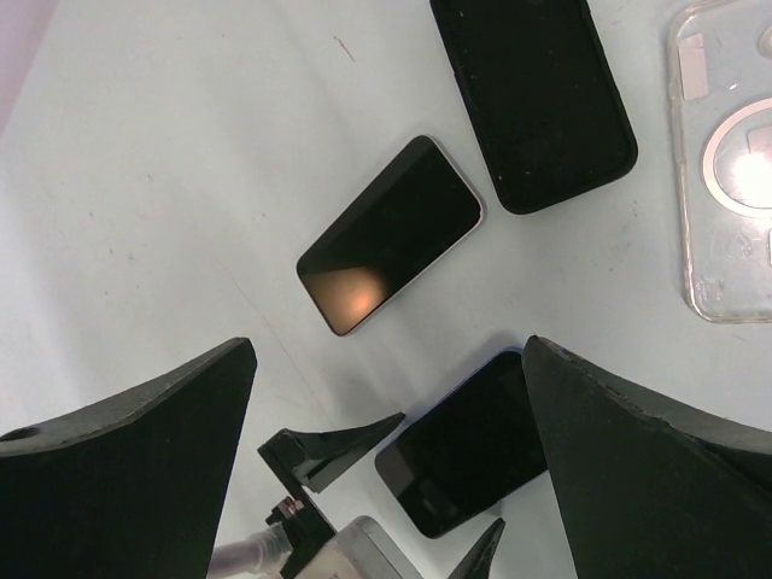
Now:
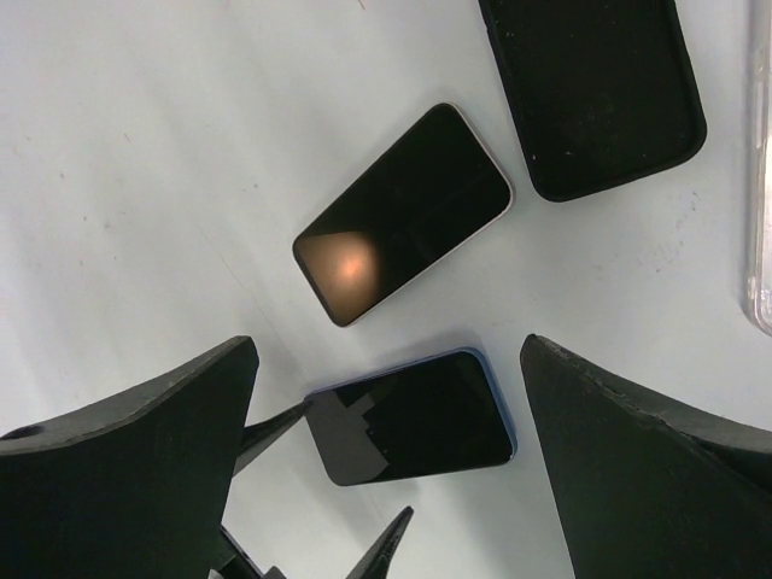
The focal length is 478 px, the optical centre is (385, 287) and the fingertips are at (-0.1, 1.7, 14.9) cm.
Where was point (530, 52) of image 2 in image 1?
[490, 90]
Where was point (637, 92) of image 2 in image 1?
[580, 119]
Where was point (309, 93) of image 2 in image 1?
[308, 132]
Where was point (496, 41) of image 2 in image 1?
[462, 82]
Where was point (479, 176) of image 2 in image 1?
[454, 195]
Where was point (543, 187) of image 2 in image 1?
[508, 202]
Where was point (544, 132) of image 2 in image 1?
[506, 155]
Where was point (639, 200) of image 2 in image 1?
[590, 210]
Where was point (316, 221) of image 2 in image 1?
[317, 242]
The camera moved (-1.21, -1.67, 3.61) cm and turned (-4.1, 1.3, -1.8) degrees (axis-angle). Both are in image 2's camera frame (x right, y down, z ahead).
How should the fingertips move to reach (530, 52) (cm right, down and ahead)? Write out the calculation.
Match in image 1: (490, 90)
Lens distortion: small
Corrected for the turn = (490, 90) rotated by (4.1, -1.3, 1.8) degrees = (489, 53)
Disparity in x = 489 - 530 = -41 px
Pixels from centre = 489 - 385 = 104 px
Depth = (focal length * move right - pixels from centre * move ahead) / disparity = (478 * (-1.21) - 104 * 3.61) / (-41) = (-578.38 - 375.44) / (-41) = -953.82 / (-41) = 23.3 cm
Right of the camera = (x - centre x) * depth / focal length = (530 - 385) * 23.3 / 478 = 7.1 cm
Down from the camera = (y - centre y) * depth / focal length = (52 - 287) * 23.3 / 478 = -11.5 cm
From the fingertips = (right, down, depth) - fingertips = (7.1, -11.5, 23.3) - (-0.1, 1.7, 14.9) = (7.2, -13.2, 8.4) cm
If I closed now, would that point be between the fingertips? no
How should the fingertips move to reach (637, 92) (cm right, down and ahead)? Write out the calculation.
Match in image 1: (580, 119)
Lens distortion: small
Corrected for the turn = (580, 119) rotated by (4.1, -1.3, 1.8) degrees = (578, 88)
Disparity in x = 578 - 637 = -59 px
Pixels from centre = 578 - 385 = 193 px
Depth = (focal length * move right - pixels from centre * move ahead) / disparity = (478 * (-1.21) - 193 * 3.61) / (-59) = (-578.38 - 696.73) / (-59) = -1275.11 / (-59) = 21.6 cm
Right of the camera: about 11.5 cm
Down from the camera: about -9.0 cm
From the fingertips = (right, down, depth) - fingertips = (11.5, -9.0, 21.6) - (-0.1, 1.7, 14.9) = (11.6, -10.7, 6.7) cm
If I closed now, would that point be between the fingertips? no
